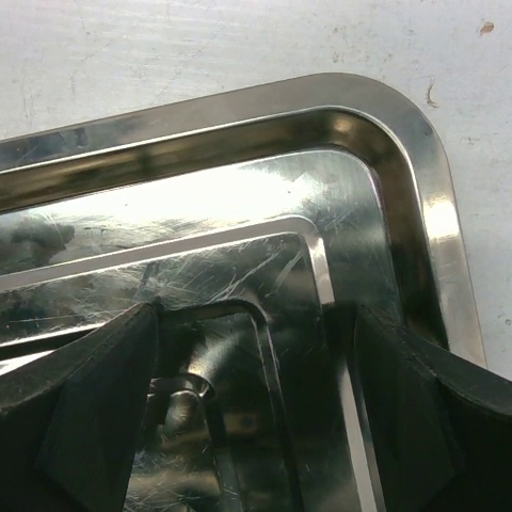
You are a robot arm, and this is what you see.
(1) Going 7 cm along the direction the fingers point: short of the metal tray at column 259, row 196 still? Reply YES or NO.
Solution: NO
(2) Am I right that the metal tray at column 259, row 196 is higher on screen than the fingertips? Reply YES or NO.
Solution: YES
